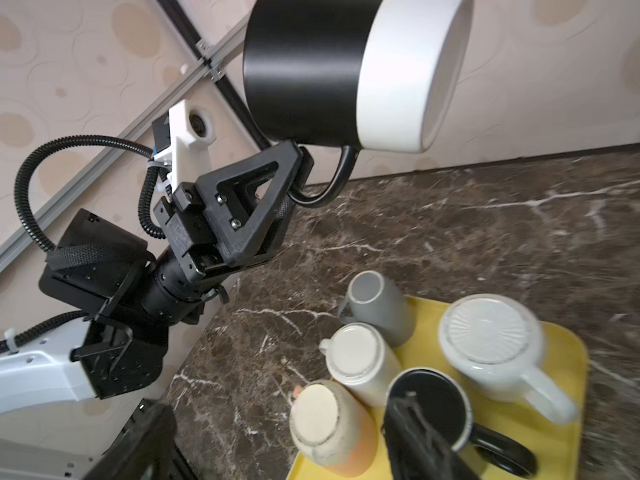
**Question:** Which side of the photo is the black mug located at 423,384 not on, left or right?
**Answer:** Left.

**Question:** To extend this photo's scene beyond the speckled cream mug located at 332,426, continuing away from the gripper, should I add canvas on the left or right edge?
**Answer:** Right.

